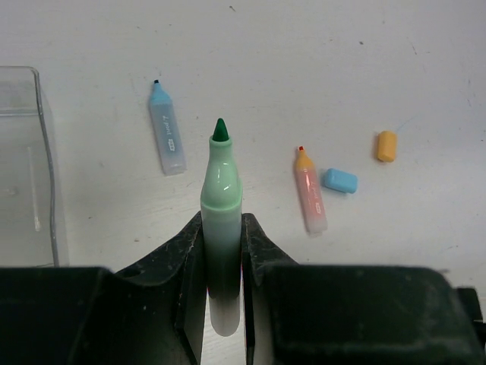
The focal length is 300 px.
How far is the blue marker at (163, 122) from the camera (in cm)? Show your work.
Actual span ~ 10.3 cm
Edge pixels: (155, 81), (175, 173)
Span in the image = sqrt((175 - 155)**2 + (173 - 81)**2) = 94 px
Distance from the camera = focal length * actual span / span in the image = 300 * 10.3 / 94 = 32.9 cm
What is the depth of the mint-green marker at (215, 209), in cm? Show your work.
Actual span ~ 1.4 cm
Edge pixels: (201, 209), (241, 209)
Span in the image = 241 - 201 = 40 px
Distance from the camera = focal length * actual span / span in the image = 300 * 1.4 / 40 = 10.5 cm
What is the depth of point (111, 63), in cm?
31.4
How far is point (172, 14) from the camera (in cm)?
35.1
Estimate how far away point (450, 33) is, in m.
0.532
